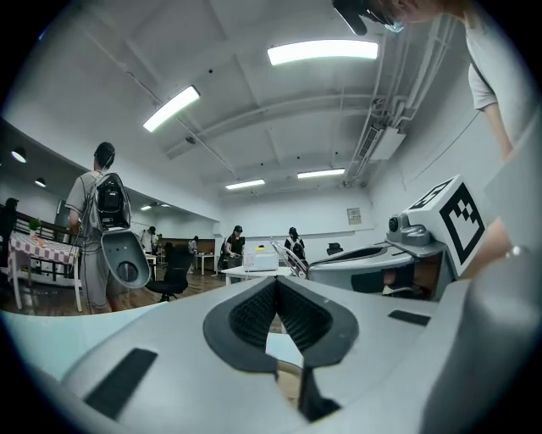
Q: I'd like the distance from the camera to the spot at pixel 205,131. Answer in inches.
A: 88.5in.
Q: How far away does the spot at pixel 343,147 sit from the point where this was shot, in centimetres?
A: 277.0cm.
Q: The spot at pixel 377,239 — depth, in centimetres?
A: 333.5cm.
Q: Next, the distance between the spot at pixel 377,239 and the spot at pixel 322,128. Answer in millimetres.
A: 3588mm.
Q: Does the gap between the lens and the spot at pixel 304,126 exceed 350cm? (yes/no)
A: No.
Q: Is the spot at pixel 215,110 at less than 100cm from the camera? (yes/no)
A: No.
